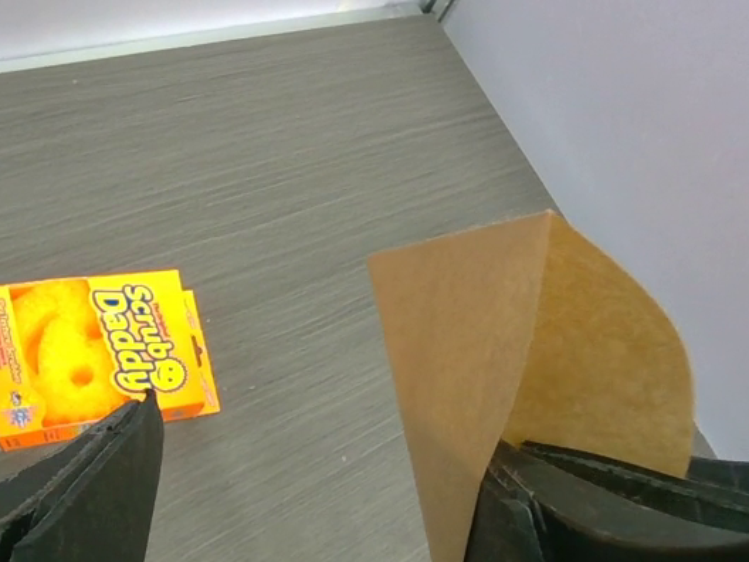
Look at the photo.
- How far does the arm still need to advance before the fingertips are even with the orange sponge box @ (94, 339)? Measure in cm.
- 18.6cm more.
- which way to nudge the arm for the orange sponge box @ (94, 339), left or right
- Left!
